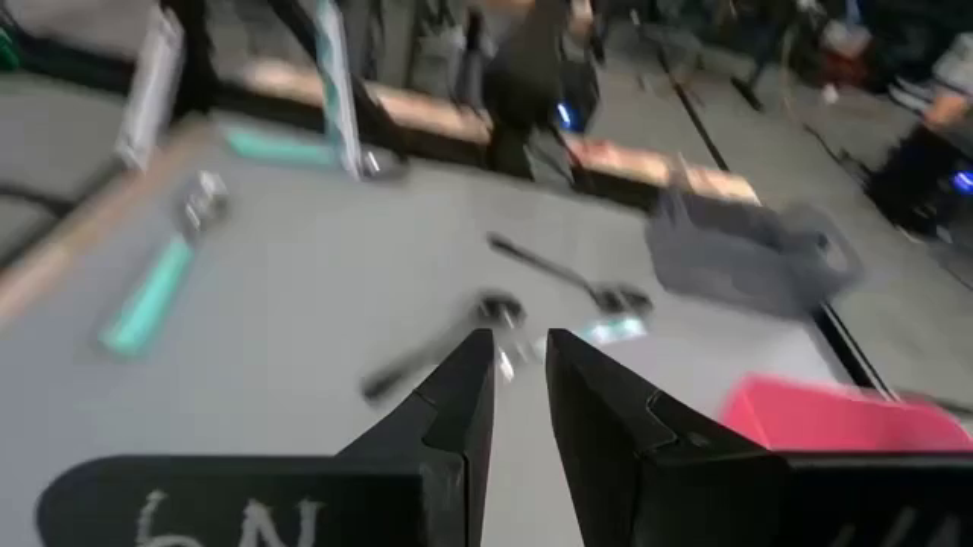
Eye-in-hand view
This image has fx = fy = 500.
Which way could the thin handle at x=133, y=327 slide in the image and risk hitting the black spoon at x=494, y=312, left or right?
right
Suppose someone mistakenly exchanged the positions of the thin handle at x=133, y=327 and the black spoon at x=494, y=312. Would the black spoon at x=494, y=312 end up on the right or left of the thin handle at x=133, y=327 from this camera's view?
left
